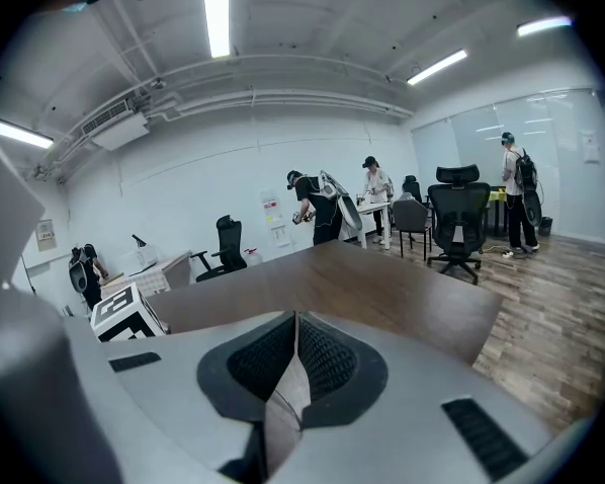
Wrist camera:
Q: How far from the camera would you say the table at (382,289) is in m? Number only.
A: 0.39
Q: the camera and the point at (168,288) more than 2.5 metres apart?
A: No.
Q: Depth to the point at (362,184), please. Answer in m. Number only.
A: 2.92
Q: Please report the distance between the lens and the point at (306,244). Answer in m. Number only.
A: 2.69
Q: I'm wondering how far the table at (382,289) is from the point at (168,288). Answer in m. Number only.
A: 2.01
